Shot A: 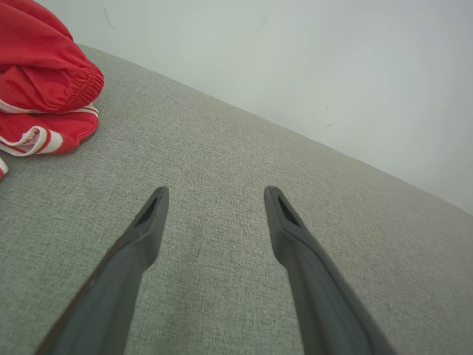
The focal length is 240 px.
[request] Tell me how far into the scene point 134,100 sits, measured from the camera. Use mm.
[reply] 266
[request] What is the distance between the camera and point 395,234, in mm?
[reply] 298
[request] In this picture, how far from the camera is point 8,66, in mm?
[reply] 148
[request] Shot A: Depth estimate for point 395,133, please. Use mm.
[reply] 643
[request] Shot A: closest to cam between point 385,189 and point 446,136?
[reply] point 385,189
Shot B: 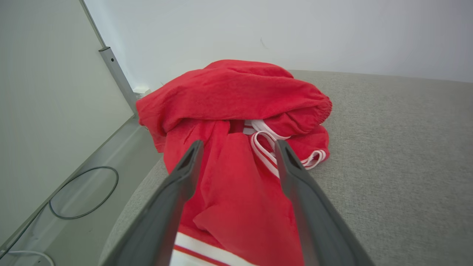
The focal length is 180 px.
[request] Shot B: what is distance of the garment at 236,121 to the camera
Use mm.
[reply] 194
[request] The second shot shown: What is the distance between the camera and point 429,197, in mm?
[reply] 150
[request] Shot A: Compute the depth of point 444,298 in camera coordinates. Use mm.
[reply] 250
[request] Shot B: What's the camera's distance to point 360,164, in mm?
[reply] 184
